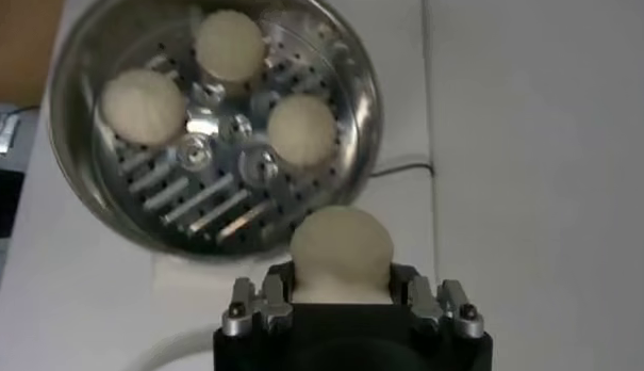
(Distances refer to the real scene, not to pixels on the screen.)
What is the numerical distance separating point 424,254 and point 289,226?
0.264 meters

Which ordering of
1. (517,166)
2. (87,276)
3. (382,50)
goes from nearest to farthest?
(517,166) < (87,276) < (382,50)

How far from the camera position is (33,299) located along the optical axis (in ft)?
1.446

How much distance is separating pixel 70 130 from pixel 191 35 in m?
0.167

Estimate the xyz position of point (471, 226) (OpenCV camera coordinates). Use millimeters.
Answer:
(196, 54, 455)

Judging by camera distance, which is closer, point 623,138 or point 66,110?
point 623,138

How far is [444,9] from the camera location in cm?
57.4

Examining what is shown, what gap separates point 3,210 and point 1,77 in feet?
1.830

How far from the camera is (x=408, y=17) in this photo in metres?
0.657

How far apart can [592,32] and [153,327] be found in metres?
0.589

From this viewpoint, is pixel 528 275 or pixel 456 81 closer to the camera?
pixel 528 275

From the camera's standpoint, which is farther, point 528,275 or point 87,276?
point 87,276

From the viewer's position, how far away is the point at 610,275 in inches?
10.91

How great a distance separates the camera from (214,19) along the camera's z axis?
1.279ft

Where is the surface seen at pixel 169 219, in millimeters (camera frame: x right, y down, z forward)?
(-156, 34, 358)

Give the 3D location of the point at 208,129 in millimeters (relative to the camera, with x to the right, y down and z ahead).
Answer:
(-125, -61, 383)

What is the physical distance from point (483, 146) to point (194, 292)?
431 mm

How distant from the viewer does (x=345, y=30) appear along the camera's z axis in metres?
0.362

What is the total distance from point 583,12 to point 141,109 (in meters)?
0.433

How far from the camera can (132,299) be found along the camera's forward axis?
461 mm

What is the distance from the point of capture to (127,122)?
13.63 inches

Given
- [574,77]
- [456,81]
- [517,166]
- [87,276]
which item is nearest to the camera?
[574,77]

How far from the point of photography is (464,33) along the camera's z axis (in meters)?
0.510
